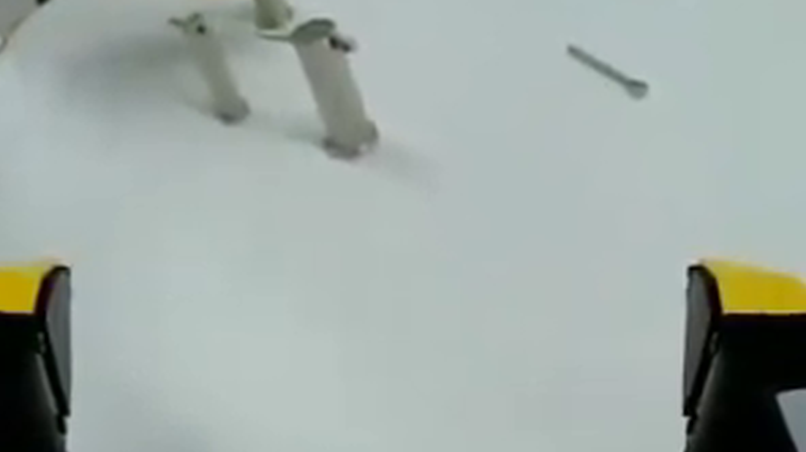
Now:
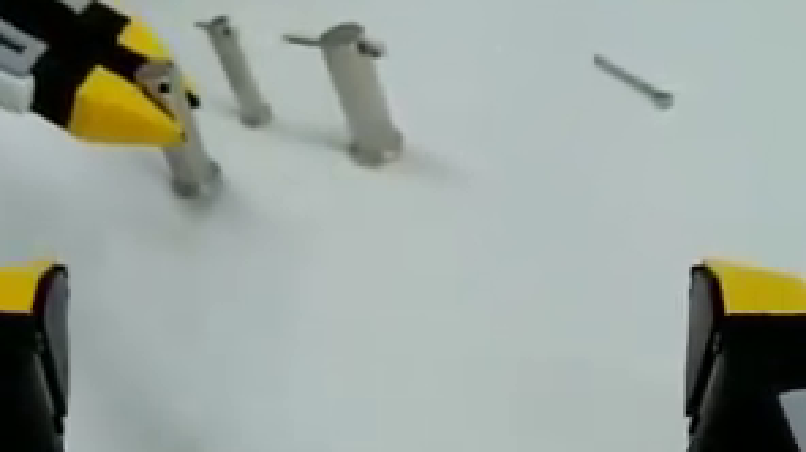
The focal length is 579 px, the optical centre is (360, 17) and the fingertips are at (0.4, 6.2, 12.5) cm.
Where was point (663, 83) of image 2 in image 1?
[637, 72]
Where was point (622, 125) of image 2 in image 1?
[596, 115]
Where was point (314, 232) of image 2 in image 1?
[290, 227]
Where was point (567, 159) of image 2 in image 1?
[541, 150]
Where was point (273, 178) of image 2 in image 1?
[249, 173]
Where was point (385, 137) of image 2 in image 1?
[360, 131]
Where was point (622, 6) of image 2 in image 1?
out of view
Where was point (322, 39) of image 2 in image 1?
[294, 35]
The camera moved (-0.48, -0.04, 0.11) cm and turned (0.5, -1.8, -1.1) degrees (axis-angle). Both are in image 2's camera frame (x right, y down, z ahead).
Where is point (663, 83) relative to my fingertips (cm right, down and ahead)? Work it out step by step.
Same point in image 1: (637, 72)
Lens distortion: too large to triangulate
Estimated depth ≈ 25.2 cm
Right of the camera ≈ 14.6 cm
Down from the camera ≈ 3.2 cm
Offset = (right, down, depth) - fingertips = (14.6, 3.2, 25.2) - (0.4, 6.2, 12.5) = (14.2, -3.0, 12.7) cm
Between the fingers? no
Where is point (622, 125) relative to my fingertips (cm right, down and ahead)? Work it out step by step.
Same point in image 1: (596, 115)
Lens distortion: too large to triangulate
Estimated depth ≈ 23.8 cm
Right of the camera ≈ 11.7 cm
Down from the camera ≈ 4.8 cm
Offset = (right, down, depth) - fingertips = (11.7, 4.8, 23.8) - (0.4, 6.2, 12.5) = (11.3, -1.4, 11.3) cm
Between the fingers? no
